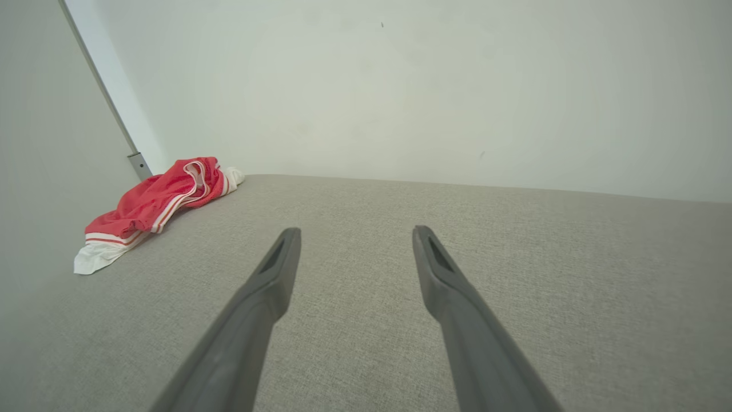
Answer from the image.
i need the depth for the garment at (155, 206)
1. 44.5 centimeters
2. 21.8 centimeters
1
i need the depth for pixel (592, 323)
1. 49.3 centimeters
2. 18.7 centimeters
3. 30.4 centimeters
2
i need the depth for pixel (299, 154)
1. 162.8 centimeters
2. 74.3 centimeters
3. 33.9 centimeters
2
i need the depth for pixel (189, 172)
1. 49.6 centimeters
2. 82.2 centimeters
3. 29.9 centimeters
1
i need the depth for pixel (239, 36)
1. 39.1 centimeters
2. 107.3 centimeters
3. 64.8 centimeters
3
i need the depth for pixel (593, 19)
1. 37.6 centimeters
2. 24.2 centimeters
1
